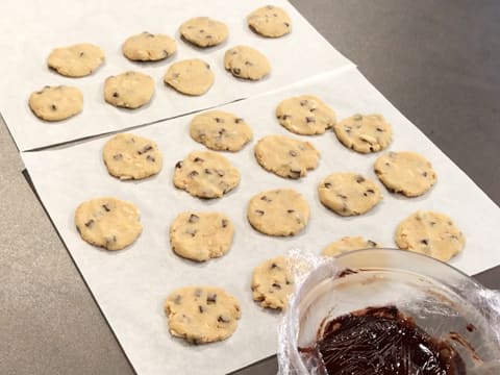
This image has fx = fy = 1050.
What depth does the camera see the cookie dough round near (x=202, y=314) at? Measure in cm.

95.3

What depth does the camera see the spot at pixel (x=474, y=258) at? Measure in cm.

103.5

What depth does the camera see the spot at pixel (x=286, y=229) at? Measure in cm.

103.0

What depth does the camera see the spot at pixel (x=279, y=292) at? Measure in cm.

97.3

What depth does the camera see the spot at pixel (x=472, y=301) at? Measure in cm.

88.9

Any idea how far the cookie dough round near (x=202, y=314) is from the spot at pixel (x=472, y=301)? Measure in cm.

24.0

